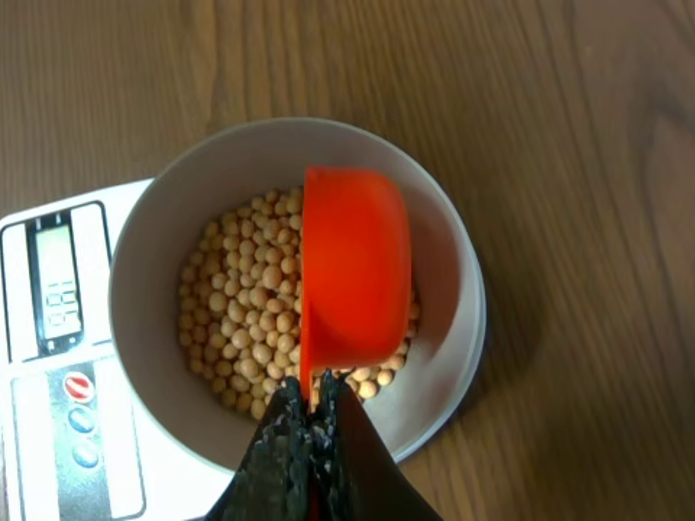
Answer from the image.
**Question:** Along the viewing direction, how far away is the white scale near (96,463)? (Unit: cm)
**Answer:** The camera is 19.8 cm from the white scale near (96,463).

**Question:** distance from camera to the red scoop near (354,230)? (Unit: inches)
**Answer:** Roughly 4.9 in from the viewpoint.

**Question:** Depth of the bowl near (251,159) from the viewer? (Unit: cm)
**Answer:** The bowl near (251,159) sits about 17.8 cm away.

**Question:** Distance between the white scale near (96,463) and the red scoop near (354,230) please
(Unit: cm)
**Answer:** My estimate is 15.7 cm.

